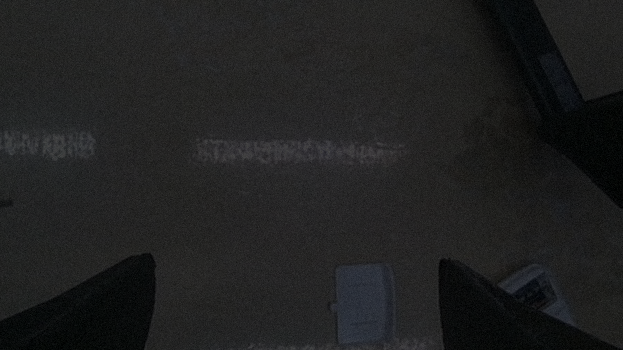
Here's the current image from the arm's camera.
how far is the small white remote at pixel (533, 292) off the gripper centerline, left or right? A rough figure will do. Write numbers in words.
Fifteen centimetres right

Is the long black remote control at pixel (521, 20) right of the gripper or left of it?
Right

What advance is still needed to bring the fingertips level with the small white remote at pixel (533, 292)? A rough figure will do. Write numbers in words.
Ten centimetres

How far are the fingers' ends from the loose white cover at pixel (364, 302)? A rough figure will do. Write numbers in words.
Nineteen centimetres

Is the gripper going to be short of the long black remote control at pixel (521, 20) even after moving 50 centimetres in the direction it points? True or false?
False

